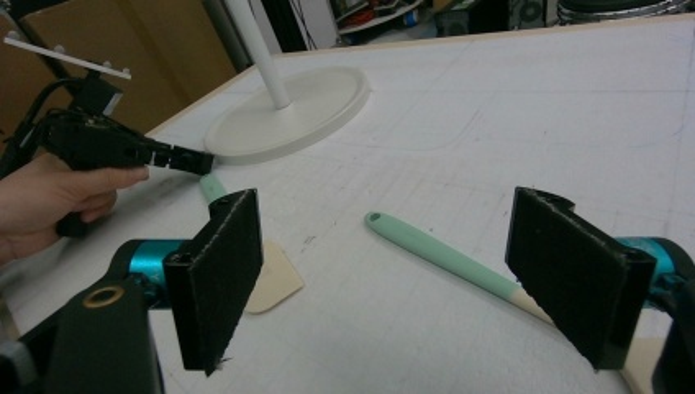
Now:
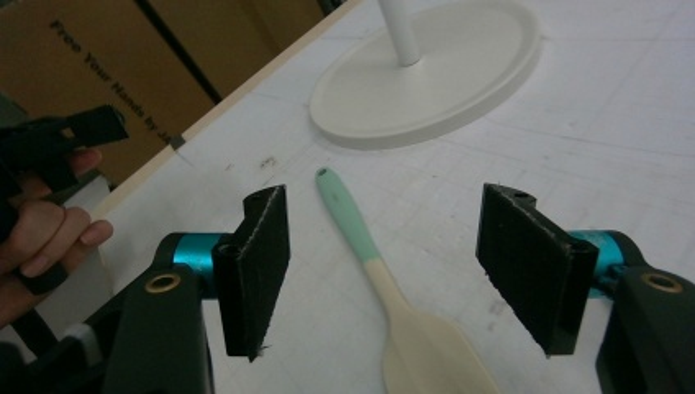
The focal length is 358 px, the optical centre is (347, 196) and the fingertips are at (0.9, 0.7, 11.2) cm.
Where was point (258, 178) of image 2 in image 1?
[157, 193]
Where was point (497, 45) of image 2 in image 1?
[340, 94]
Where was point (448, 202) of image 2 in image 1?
[292, 190]
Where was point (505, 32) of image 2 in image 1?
[346, 86]
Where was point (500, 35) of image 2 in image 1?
[342, 88]
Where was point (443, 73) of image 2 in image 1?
[303, 112]
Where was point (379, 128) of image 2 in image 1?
[253, 149]
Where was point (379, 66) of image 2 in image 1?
[261, 109]
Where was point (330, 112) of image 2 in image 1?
[221, 141]
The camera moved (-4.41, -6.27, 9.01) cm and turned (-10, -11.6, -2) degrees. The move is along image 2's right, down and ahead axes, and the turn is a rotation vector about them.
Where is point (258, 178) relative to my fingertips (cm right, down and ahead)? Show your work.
Match in image 1: (157, 193)
Lens distortion: small
Without the rotation = (157, 193) rotated by (10, 11.6, 2) degrees = (241, 127)
Disparity in y = 127 - 178 = -51 px
Pixels from centre = 127 - 196 = -69 px
Depth = (focal length · move down - pixels from centre · move ahead) / disparity = (358 · (-6.27) - (-69) · 9.01) / (-51) = (-2244.66 - (-621.69)) / (-51) = -1622.97 / (-51) = 31.8 cm
Right of the camera = (x - centre x) · depth / focal length = (258 - 347) · 31.8 / 358 = -7.9 cm
Down from the camera = (y - centre y) · depth / focal length = (178 - 196) · 31.8 / 358 = -1.6 cm
Offset = (right, down, depth) - fingertips = (-7.9, -1.6, 31.8) - (0.9, 0.7, 11.2) = (-8.8, -2.3, 20.6) cm
Between the fingers? no
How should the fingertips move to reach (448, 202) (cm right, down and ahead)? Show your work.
Match in image 1: (292, 190)
Lens distortion: small
Without the rotation = (292, 190) rotated by (10, 11.6, 2) degrees = (366, 126)
Disparity in x = 366 - 448 = -82 px
Pixels from centre = 366 - 347 = 19 px
Depth = (focal length · move right - pixels from centre · move ahead) / disparity = (358 · (-4.41) - 19 · 9.01) / (-82) = (-1578.78 - 171.19) / (-82) = -1749.97 / (-82) = 21.3 cm
Right of the camera = (x - centre x) · depth / focal length = (448 - 347) · 21.3 / 358 = 6.0 cm
Down from the camera = (y - centre y) · depth / focal length = (202 - 196) · 21.3 / 358 = 0.4 cm
Offset = (right, down, depth) - fingertips = (6.0, 0.4, 21.3) - (0.9, 0.7, 11.2) = (5.1, -0.3, 10.1) cm
Between the fingers? no
